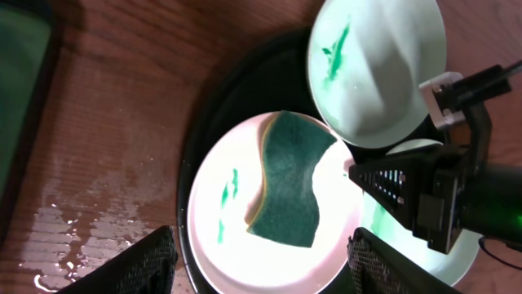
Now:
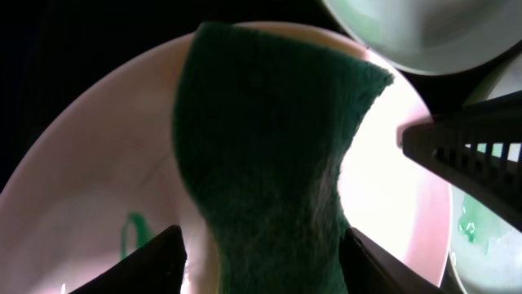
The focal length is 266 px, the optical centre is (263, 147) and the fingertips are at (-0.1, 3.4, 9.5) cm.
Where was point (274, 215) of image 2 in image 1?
[292, 173]
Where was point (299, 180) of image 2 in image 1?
[300, 166]
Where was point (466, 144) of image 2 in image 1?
[369, 173]
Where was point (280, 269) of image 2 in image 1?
[289, 193]
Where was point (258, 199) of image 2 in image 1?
[287, 166]
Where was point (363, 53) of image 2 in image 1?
[329, 130]
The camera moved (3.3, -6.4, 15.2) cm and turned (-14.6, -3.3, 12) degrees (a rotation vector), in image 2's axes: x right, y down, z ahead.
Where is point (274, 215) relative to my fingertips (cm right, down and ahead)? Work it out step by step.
Match in image 1: (292, 173)
Lens distortion: small
Without the rotation = (292, 173) rotated by (14.6, 3.3, -12) degrees = (306, 97)
Parallax in y = 97 - 215 = -118 px
Pixels from centre = 97 - 147 = -50 px
Depth = (focal length * move down - pixels from centre * move ahead) / parallax = (266 * (-6.4) - (-50) * 15.2) / (-118) = (-1702.4 - (-760)) / (-118) = -942.4 / (-118) = 8.0 cm
Right of the camera = (x - centre x) * depth / focal length = (274 - 263) * 8.0 / 266 = 0.3 cm
Down from the camera = (y - centre y) * depth / focal length = (215 - 147) * 8.0 / 266 = 2.0 cm
Offset = (right, down, depth) - fingertips = (0.3, 2.0, 8.0) - (-0.1, 3.4, 9.5) = (0.4, -1.4, -1.5) cm
Between the fingers? no
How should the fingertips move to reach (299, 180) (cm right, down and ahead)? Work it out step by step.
Match in image 1: (300, 166)
Lens distortion: small
Without the rotation = (300, 166) rotated by (14.6, 3.3, -12) degrees = (313, 88)
Parallax in y = 88 - 180 = -92 px
Pixels from centre = 88 - 147 = -59 px
Depth = (focal length * move down - pixels from centre * move ahead) / parallax = (266 * (-6.4) - (-59) * 15.2) / (-92) = (-1702.4 - (-896.8)) / (-92) = -805.6 / (-92) = 8.8 cm
Right of the camera = (x - centre x) * depth / focal length = (299 - 263) * 8.8 / 266 = 1.2 cm
Down from the camera = (y - centre y) * depth / focal length = (180 - 147) * 8.8 / 266 = 1.1 cm
Offset = (right, down, depth) - fingertips = (1.2, 1.1, 8.8) - (-0.1, 3.4, 9.5) = (1.3, -2.3, -0.7) cm
Between the fingers? no
